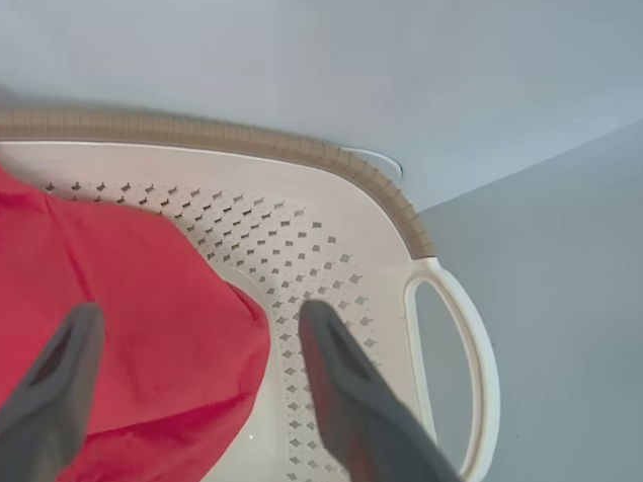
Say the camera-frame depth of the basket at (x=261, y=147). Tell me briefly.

I'd say 239 millimetres.

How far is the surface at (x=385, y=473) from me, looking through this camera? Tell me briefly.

69 millimetres, roughly.

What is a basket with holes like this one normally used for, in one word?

Laundry

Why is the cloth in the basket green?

The cloth is actually red, not green.

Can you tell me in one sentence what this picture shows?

A gripper's two blurry grey fingers reach over a white perforated basket with red fabric inside, set on a pale floor beside a light wall.

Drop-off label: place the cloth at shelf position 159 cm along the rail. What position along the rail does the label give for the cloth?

The label gives 159 cm along the rail.

